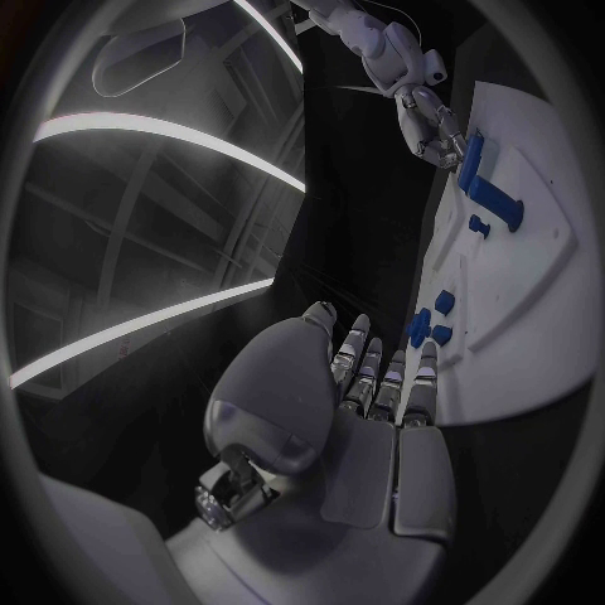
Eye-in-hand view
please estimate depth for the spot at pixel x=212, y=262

2.28 metres.

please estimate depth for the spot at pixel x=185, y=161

1.46 metres.

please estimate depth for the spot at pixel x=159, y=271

1.70 metres.

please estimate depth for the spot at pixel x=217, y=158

1.73 metres.

